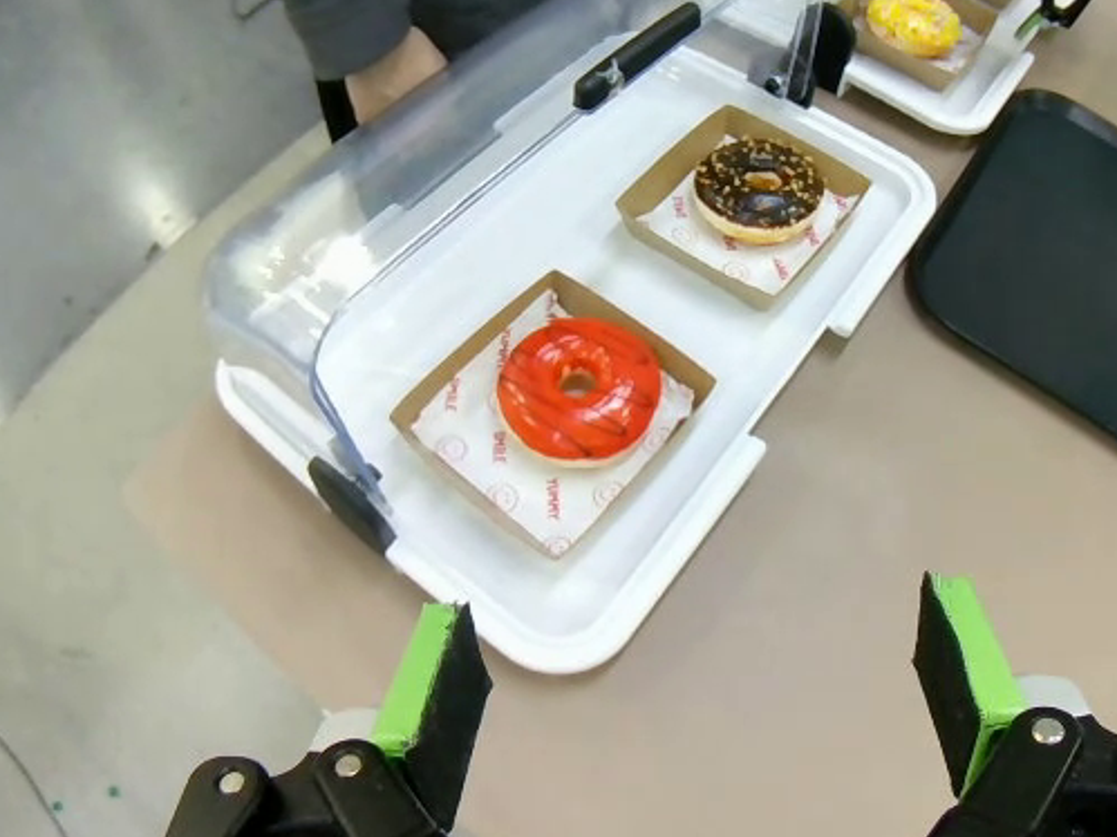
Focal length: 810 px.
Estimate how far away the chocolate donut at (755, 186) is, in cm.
59.0
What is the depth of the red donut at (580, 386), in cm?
46.5
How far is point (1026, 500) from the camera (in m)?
0.480
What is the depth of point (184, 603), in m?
1.186
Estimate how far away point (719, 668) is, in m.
0.420
